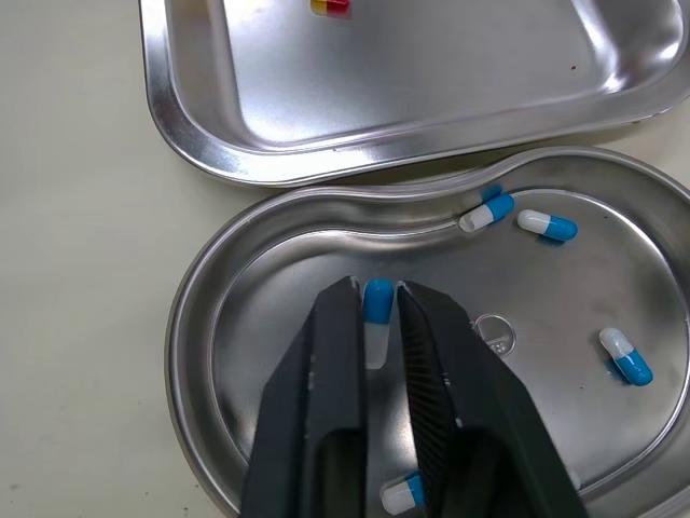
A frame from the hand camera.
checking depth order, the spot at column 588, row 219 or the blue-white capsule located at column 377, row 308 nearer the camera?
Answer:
That's the blue-white capsule located at column 377, row 308.
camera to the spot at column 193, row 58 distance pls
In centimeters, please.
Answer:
Maybe 16.5 cm.
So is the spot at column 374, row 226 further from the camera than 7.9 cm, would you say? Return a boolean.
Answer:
True
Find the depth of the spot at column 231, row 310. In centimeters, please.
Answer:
Approximately 14.1 cm.
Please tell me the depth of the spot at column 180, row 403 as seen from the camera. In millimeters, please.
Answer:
I'd estimate 116 mm.
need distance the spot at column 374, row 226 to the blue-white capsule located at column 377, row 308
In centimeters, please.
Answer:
The distance is about 3.6 cm.
